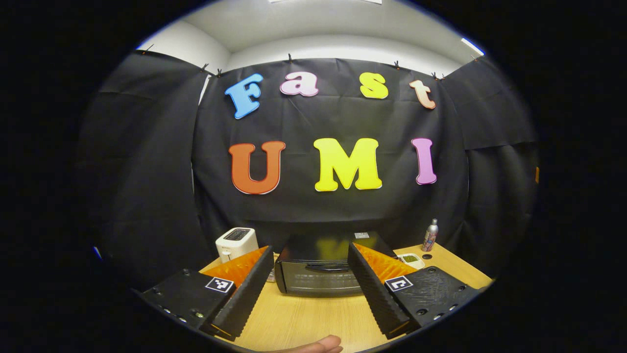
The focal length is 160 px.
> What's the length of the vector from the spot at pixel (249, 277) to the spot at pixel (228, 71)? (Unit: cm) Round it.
about 135 centimeters
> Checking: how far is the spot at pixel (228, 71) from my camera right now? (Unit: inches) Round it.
about 31 inches
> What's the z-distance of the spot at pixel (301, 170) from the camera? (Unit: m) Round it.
about 0.81 meters
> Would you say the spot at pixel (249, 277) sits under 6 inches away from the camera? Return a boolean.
true
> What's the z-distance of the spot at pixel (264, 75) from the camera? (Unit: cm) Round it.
about 80 centimeters
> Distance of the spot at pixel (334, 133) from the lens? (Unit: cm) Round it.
about 82 centimeters
